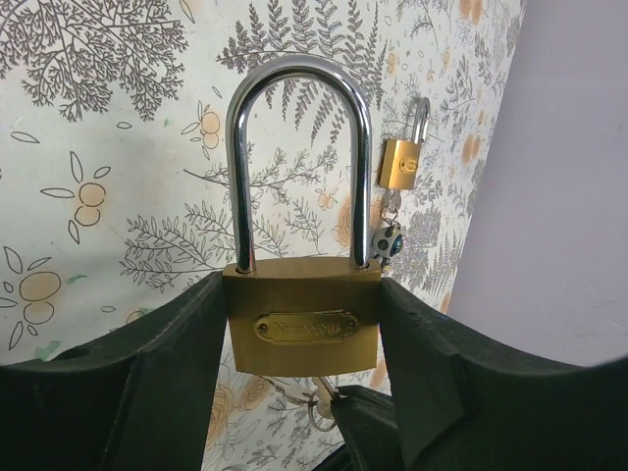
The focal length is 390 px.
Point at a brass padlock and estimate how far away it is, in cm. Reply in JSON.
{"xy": [301, 313], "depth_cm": 13.8}
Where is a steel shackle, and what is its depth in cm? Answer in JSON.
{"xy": [295, 66], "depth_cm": 11.3}
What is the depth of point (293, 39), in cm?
20.4
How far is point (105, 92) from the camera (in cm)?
13.6
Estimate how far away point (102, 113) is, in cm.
13.7
